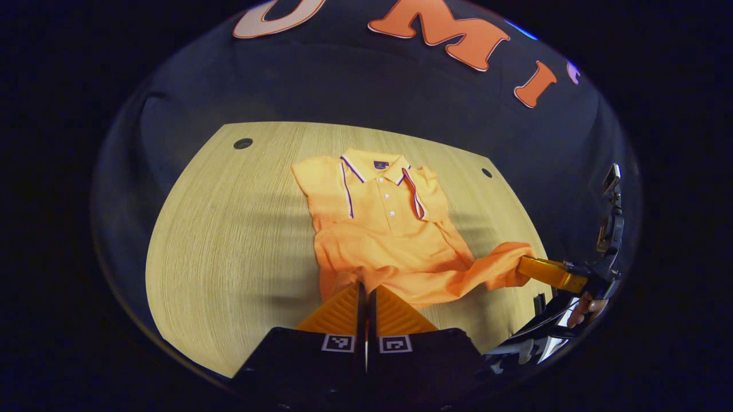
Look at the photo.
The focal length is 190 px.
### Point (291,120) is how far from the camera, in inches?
~19.8 in

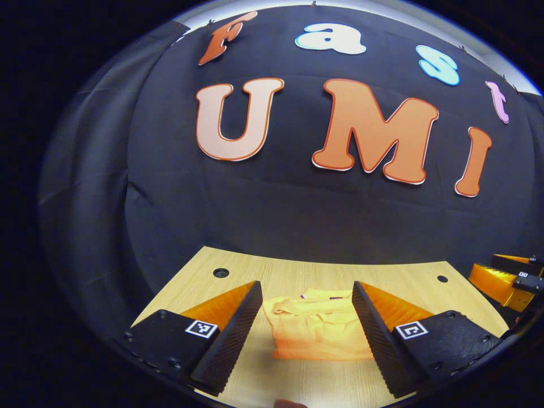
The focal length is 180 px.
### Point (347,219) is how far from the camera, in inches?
~21.6 in

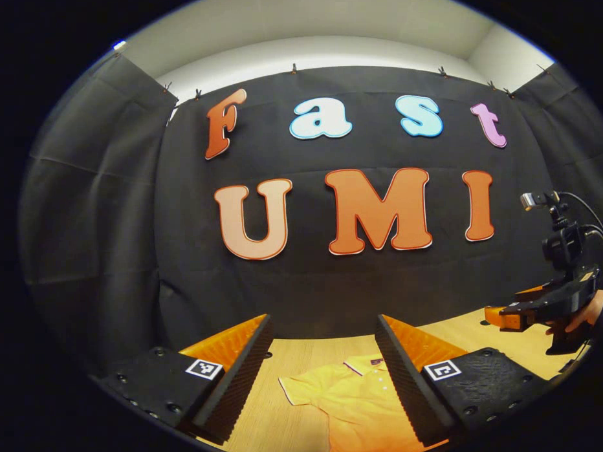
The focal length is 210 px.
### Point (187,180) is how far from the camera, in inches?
~31.3 in

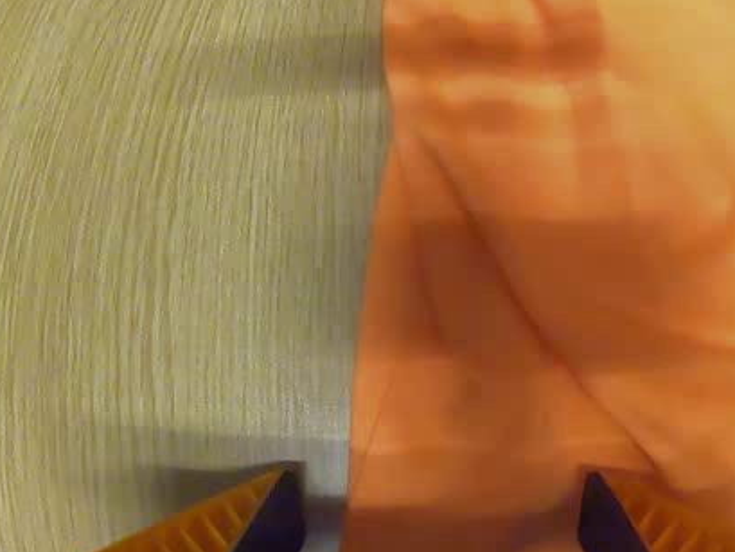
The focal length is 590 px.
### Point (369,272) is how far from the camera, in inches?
~6.2 in

